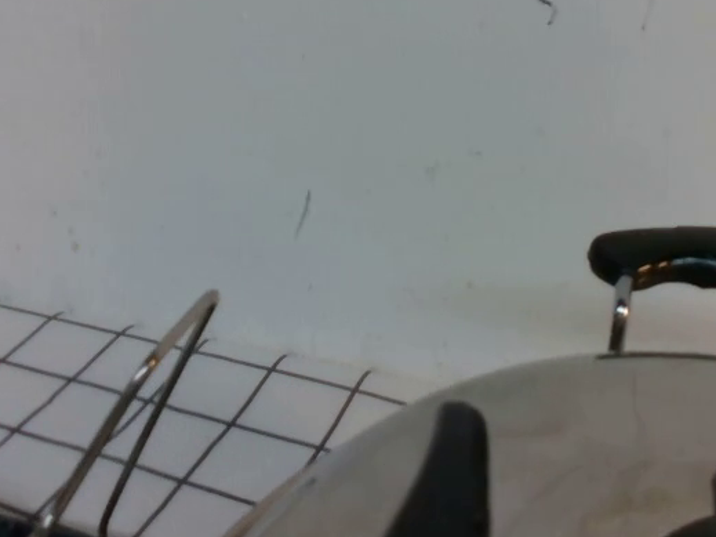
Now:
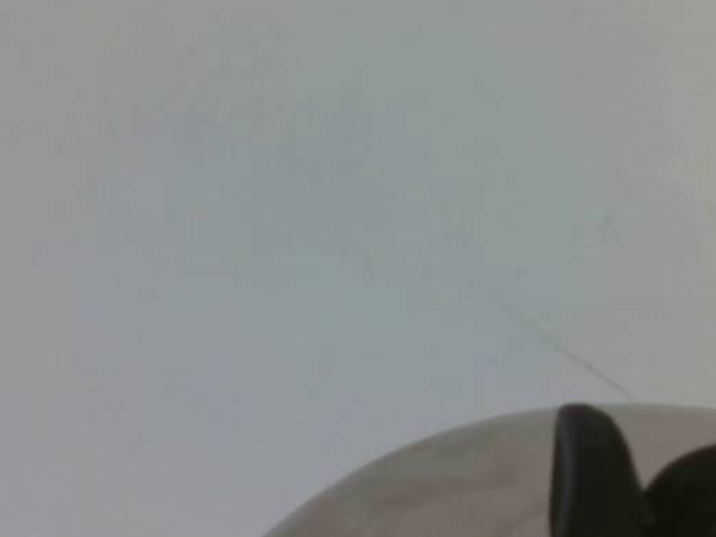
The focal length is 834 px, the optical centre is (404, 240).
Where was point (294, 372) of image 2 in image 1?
out of view
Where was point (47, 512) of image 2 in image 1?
out of view
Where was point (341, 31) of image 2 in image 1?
out of view
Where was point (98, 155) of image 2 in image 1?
out of view
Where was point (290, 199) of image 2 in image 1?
out of view
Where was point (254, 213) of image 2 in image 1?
out of view
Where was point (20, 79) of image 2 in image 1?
out of view
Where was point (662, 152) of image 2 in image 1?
out of view
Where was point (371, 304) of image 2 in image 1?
out of view
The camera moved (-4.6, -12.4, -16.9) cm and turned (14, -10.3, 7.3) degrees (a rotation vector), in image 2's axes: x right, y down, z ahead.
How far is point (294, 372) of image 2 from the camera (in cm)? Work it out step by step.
Match in image 1: out of view, so can't triangulate
Depth ≈ 53.0 cm
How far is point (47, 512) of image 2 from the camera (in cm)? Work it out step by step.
Match in image 1: out of view, so can't triangulate
Depth ≈ 62.7 cm
